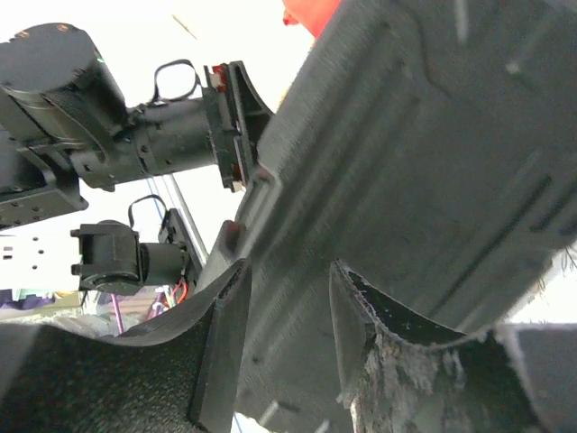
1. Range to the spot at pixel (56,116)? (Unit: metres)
The spot at pixel (56,116) sits about 0.211 metres away.
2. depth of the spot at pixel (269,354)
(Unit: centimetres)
Roughly 18.5 centimetres.
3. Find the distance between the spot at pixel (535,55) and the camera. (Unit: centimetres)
Somewhere near 13.6 centimetres.
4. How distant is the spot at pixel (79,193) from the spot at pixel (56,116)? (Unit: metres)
Estimated: 0.081 metres.
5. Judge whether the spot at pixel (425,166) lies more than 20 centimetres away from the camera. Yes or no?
no
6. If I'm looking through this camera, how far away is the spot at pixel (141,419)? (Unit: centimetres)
It's 4.9 centimetres away.
